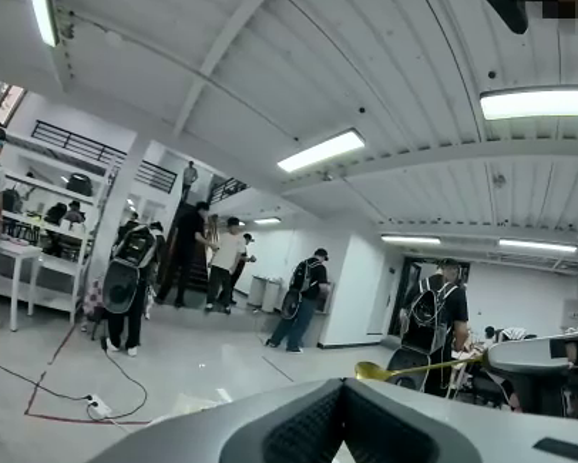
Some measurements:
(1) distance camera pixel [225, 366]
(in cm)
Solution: It's roughly 223.5 centimetres from the lens.
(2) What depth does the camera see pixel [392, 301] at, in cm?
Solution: 500.8 centimetres, roughly.
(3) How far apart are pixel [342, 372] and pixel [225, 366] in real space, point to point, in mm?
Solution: Somewhere around 1693 millimetres.
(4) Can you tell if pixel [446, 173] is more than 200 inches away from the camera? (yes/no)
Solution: No
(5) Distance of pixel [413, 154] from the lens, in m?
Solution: Looks like 2.162 metres.
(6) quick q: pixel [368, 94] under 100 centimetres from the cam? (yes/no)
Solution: No
